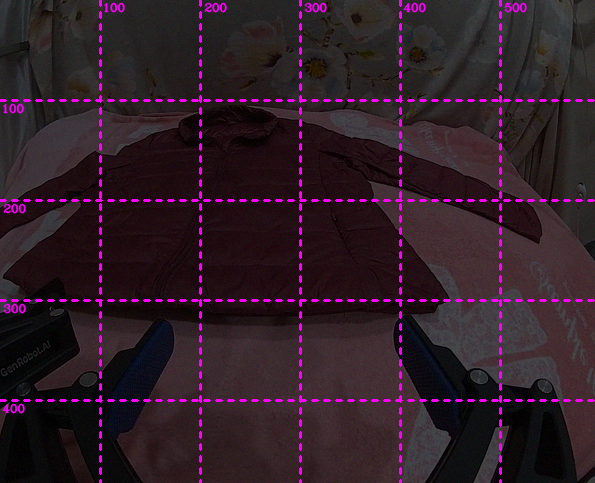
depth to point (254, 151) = 51.8 centimetres
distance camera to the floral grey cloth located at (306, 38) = 57.3 centimetres
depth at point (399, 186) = 46.2 centimetres
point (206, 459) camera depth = 13.8 centimetres
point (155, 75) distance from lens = 60.4 centimetres
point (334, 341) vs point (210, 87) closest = Point (334, 341)
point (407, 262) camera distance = 28.0 centimetres
